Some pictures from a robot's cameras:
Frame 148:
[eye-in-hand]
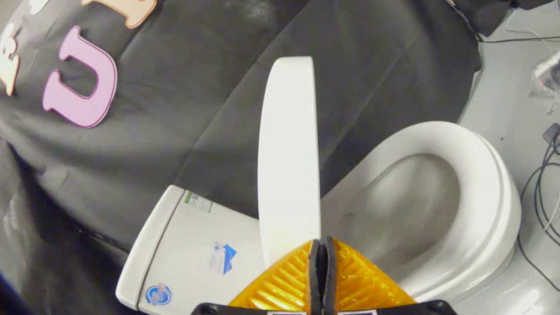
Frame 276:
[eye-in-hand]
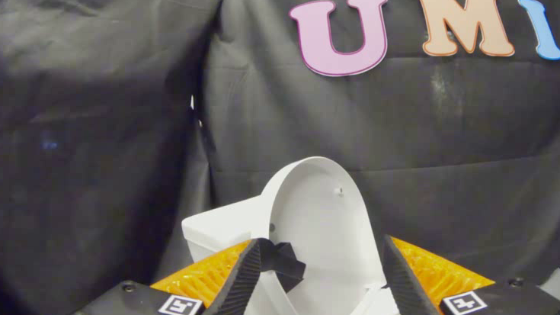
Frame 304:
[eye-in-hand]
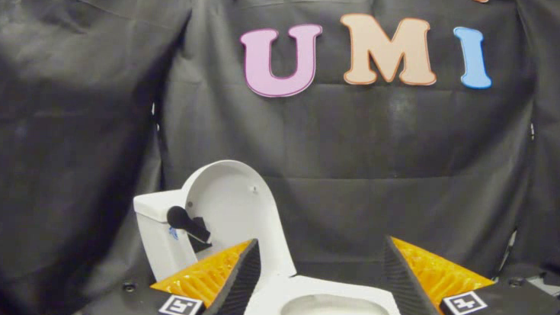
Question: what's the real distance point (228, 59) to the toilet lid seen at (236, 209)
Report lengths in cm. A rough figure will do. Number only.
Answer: 63

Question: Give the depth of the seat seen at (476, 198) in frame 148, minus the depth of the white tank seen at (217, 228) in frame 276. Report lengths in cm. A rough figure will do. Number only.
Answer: -10

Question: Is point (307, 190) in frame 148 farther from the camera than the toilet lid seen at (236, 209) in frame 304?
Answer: No.

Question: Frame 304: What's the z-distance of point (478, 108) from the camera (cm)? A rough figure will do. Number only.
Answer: 70

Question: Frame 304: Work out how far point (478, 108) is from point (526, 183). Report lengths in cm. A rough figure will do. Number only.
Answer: 49

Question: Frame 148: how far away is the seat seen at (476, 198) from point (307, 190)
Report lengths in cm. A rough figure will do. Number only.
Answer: 23

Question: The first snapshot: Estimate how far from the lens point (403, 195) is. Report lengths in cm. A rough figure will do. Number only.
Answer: 40

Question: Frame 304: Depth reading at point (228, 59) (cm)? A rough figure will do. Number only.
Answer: 87

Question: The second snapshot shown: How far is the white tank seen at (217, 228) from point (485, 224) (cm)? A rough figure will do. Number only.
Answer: 78

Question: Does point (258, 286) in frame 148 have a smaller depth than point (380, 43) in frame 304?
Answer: Yes.

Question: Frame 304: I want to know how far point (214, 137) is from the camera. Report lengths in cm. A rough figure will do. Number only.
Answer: 90

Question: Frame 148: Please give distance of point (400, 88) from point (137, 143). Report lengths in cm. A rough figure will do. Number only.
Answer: 84

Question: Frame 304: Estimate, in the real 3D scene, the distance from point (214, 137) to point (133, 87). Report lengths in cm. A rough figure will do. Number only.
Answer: 37

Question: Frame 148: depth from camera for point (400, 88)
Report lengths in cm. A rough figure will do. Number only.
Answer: 72

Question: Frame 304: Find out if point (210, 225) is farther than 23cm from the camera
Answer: Yes.

